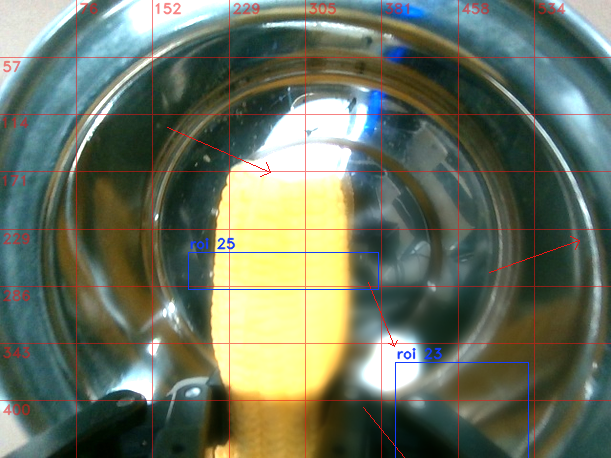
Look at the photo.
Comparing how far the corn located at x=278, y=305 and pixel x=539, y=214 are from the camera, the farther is pixel x=539, y=214.
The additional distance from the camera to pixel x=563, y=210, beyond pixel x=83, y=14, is 2 in.
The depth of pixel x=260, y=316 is 4 in.
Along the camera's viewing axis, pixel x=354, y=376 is 9 in out.
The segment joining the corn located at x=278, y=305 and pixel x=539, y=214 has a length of 6 in.
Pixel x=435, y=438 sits 4 in from the camera.
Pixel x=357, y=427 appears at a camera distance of 4 in.
